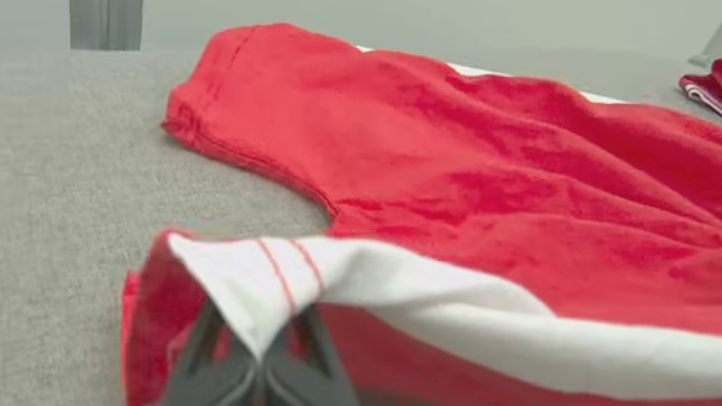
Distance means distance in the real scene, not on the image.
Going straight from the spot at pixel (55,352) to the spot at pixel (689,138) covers 31.4 cm.
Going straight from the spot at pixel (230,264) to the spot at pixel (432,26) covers 83.3 cm.
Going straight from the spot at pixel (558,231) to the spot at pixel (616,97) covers 26.3 cm.
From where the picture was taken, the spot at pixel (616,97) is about 50.1 cm away.
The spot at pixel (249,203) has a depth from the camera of 26.3 cm.
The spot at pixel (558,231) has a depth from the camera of 27.5 cm.
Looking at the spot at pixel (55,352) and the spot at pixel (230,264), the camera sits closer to the spot at pixel (230,264).
